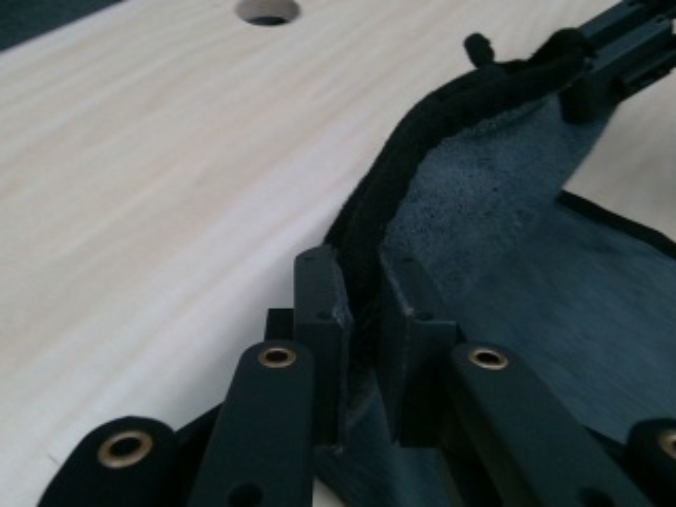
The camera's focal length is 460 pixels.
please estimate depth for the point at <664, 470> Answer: About 5.3 cm.
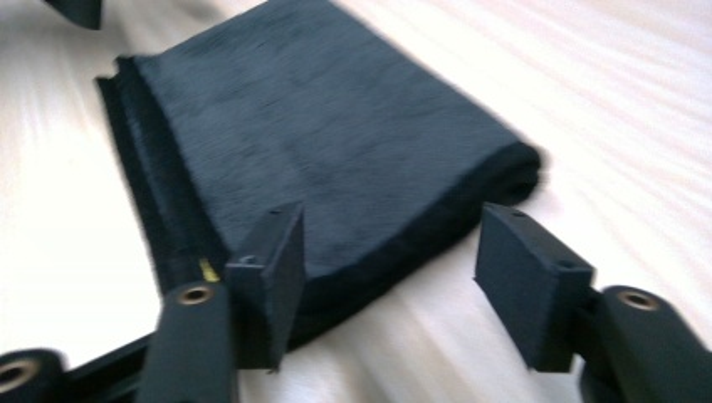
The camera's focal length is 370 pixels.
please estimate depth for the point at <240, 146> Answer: About 17.3 cm.
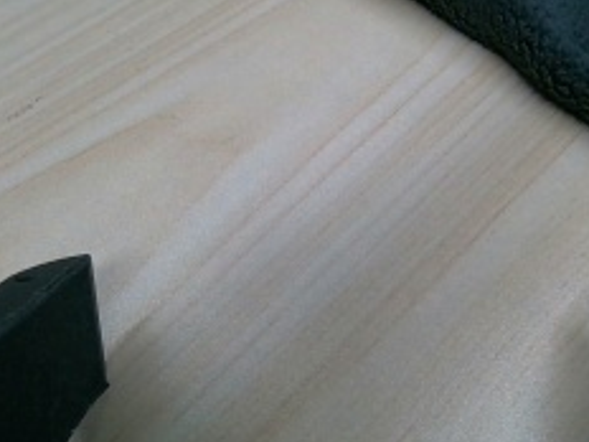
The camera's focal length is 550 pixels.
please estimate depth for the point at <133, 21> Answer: About 14.0 cm.
